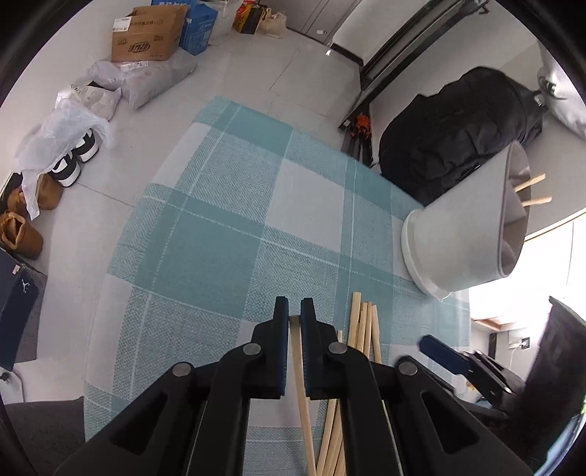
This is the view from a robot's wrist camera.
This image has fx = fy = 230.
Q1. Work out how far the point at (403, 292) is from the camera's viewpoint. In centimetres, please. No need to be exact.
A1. 21 centimetres

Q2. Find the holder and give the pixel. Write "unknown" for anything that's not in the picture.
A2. (465, 234)

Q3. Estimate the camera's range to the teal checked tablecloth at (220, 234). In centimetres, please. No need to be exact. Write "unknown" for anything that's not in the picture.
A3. 15 centimetres

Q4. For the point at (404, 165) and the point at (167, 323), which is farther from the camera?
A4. The point at (404, 165)

